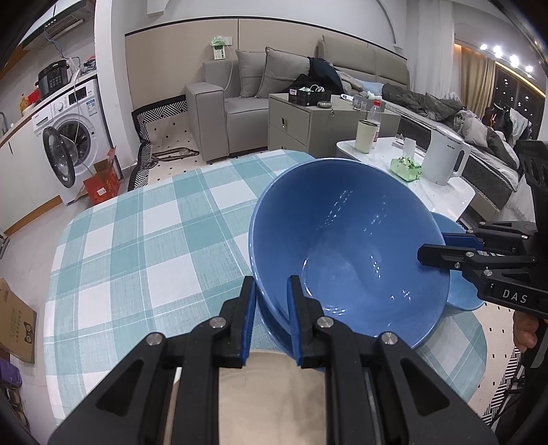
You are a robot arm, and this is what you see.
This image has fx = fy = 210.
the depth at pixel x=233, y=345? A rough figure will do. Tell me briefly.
7 centimetres or so.
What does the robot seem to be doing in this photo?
It seems to be handling a round blue container above a table.
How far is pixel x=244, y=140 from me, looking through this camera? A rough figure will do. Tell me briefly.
Depth: 138 centimetres.
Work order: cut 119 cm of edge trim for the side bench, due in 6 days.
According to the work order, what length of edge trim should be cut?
119 cm
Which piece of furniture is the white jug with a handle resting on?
A small white table
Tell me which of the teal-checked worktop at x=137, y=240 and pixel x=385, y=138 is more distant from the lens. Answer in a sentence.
Pixel x=385, y=138, it's more distant.
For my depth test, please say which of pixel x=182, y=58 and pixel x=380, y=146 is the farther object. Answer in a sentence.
Pixel x=182, y=58 is further.
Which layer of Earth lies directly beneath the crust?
The mantle
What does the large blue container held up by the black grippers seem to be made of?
It seems to be made of smooth, shiny plastic.
